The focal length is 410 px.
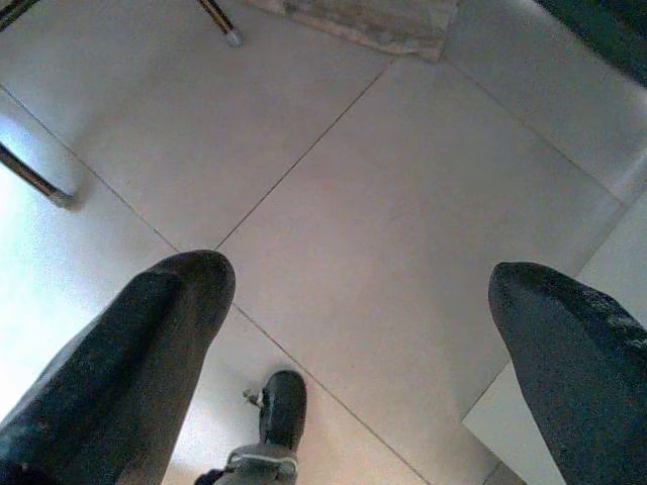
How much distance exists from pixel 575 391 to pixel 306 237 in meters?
0.595

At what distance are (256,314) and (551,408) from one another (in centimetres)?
58.6

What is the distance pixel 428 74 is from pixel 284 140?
0.918 ft

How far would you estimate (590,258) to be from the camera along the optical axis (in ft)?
2.176

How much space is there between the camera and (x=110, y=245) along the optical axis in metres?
0.654

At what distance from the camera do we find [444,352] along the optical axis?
0.631 meters

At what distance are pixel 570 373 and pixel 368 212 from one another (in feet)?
1.974

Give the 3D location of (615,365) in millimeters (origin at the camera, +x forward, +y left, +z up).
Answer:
(61, -44, -20)

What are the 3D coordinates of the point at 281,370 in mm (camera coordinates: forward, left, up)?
(624, 64, -208)

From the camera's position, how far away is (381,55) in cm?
71.5

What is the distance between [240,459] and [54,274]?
16.77 inches

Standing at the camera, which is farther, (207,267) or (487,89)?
(487,89)

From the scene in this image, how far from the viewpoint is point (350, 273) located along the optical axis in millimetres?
650

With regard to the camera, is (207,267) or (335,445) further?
(335,445)

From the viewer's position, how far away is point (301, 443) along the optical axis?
24.07 inches

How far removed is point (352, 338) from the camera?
2.079 ft

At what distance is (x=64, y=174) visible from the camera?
0.670 m

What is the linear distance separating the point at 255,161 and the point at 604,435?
65.5 cm

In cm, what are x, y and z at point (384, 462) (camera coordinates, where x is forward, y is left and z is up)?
(61.1, -9.3, -34.5)

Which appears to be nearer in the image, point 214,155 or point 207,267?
point 207,267

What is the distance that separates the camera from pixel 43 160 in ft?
2.210
